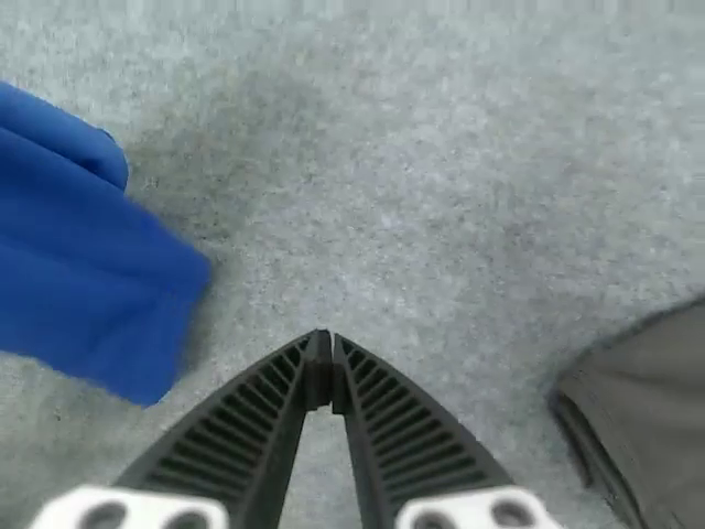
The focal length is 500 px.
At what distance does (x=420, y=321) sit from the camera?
12.65 inches

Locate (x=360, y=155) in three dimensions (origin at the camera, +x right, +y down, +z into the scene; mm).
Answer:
(-2, -75, 339)

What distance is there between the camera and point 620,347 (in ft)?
1.036

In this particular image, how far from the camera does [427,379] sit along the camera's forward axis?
1.034 ft

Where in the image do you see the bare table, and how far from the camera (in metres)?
(441, 198), 0.335 metres

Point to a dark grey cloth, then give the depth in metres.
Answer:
[644, 423], 0.293 metres

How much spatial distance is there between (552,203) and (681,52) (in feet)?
0.524

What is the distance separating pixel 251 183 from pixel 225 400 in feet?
0.812

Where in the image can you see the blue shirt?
[77,266]

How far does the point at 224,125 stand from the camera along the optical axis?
0.337 meters

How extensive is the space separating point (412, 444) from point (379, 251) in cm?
23.8

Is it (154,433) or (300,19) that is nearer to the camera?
(154,433)

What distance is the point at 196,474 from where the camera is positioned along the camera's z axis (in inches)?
3.31

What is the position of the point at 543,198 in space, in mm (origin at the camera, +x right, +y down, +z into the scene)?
(123, -45, 341)

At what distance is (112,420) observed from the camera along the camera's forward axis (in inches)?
11.82

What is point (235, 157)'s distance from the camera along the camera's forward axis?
1.095 ft

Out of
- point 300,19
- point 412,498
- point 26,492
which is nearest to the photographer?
point 412,498

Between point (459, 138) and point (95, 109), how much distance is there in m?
0.247

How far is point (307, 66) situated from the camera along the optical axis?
1.145 ft

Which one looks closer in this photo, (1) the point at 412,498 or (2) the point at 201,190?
(1) the point at 412,498
